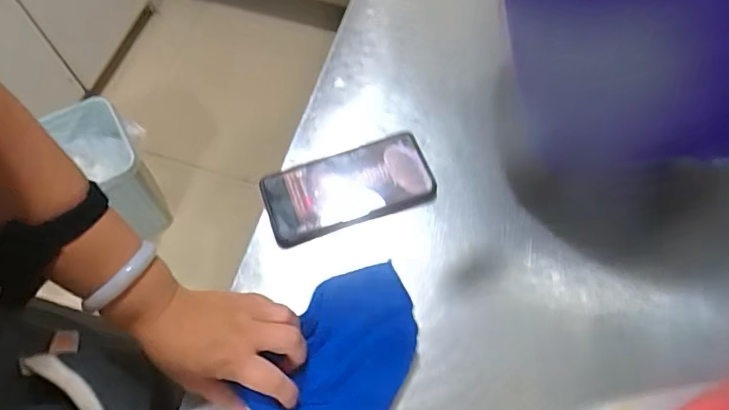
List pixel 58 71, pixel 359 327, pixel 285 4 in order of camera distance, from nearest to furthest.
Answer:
1. pixel 359 327
2. pixel 58 71
3. pixel 285 4

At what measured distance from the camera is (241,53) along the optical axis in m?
1.712

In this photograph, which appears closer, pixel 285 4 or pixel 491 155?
pixel 491 155

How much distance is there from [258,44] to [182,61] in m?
0.253

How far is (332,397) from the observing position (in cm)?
41.1

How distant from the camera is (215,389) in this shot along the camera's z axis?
15.89 inches

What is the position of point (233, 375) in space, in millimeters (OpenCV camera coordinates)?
(-98, 127, 386)

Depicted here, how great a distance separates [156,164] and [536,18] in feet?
3.811

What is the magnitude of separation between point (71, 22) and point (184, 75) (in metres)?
0.342

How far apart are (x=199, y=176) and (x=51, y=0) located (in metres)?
0.701

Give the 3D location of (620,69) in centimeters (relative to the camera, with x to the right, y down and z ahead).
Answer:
(26.4, -14.0, 53.2)

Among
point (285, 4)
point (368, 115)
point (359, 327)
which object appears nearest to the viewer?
point (359, 327)

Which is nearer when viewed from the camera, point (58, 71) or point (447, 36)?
point (447, 36)

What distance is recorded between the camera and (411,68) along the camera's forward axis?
1.886 feet

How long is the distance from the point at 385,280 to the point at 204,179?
3.470 ft

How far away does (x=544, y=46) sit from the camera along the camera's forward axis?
1.745 feet

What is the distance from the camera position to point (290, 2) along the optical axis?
1.608 m

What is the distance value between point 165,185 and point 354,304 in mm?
1109

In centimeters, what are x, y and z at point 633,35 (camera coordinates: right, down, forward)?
(27.0, -17.0, 51.8)

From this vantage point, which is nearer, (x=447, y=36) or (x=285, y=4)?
(x=447, y=36)

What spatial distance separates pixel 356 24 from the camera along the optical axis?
595mm

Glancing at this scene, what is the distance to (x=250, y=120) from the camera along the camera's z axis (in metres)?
1.709

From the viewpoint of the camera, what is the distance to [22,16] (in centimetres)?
127.0
